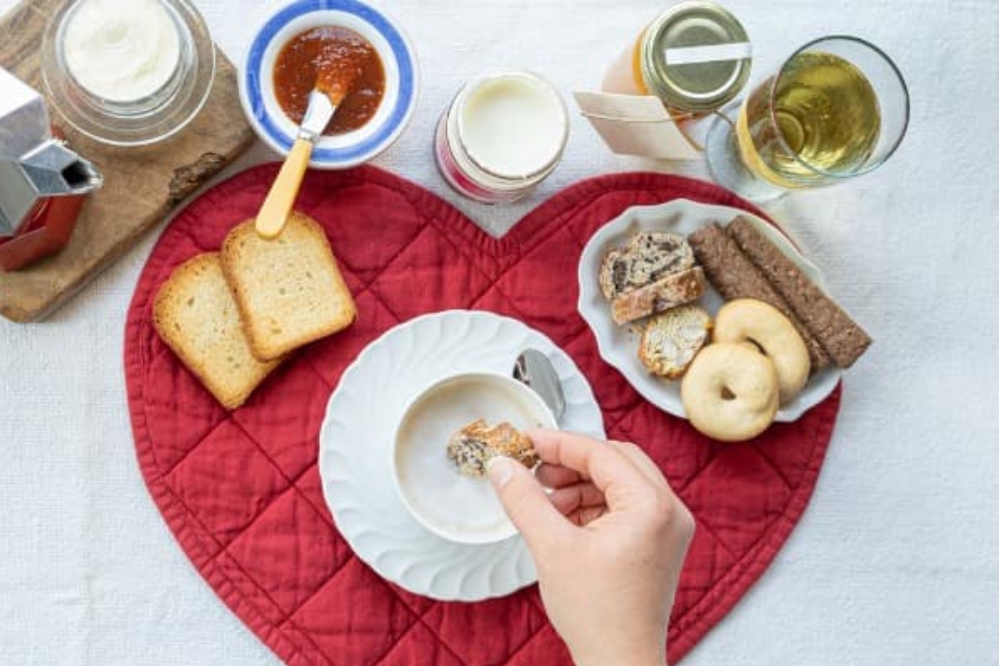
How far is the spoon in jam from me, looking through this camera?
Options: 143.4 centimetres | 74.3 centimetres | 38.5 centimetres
74.3 centimetres
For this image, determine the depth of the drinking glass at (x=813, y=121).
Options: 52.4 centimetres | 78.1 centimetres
78.1 centimetres
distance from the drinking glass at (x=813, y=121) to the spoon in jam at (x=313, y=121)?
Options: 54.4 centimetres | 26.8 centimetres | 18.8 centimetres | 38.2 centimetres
26.8 centimetres
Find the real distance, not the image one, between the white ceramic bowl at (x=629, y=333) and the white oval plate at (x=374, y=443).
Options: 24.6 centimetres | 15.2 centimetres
15.2 centimetres
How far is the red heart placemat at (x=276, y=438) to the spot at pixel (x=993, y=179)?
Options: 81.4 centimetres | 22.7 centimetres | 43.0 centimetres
43.0 centimetres
